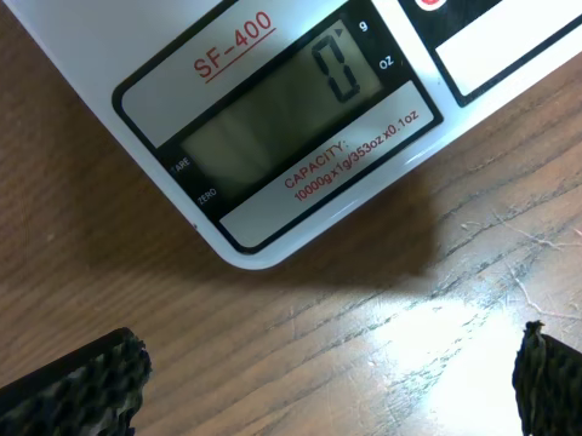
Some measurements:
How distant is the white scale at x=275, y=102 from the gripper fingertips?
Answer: 2.6 in from the fingertips.
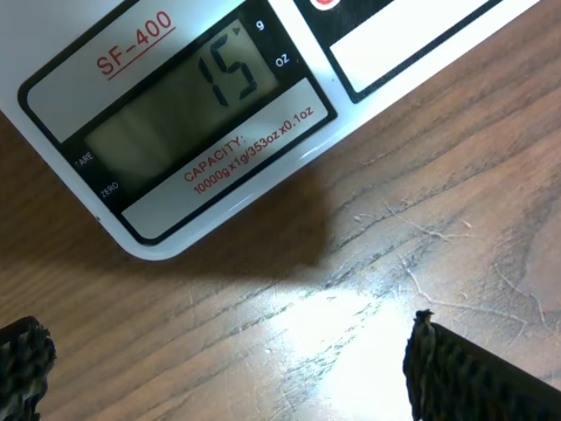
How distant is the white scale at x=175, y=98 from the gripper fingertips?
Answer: 2.6 in from the fingertips.
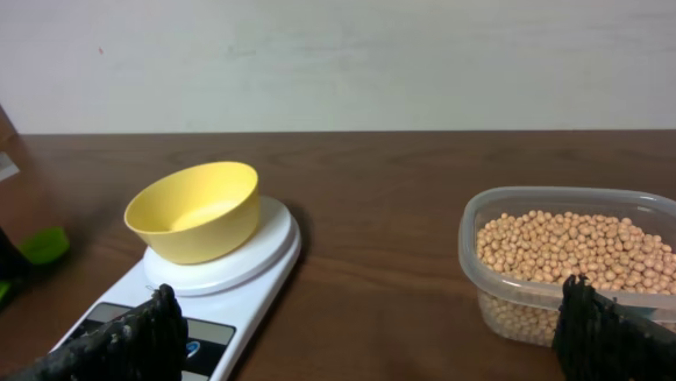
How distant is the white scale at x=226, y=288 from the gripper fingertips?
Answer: 9.6 in from the fingertips.
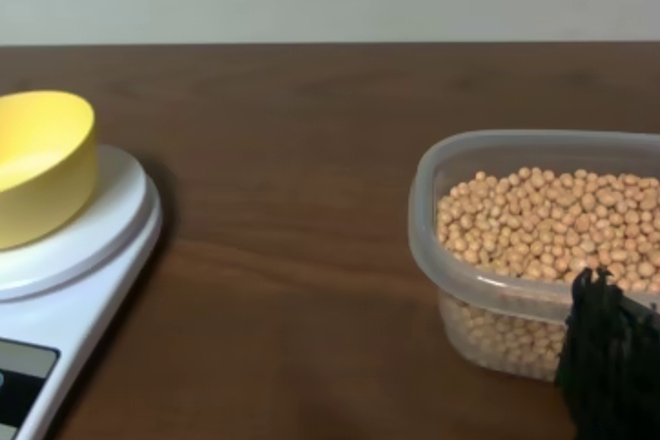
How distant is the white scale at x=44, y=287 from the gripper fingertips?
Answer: 9.6 in from the fingertips.
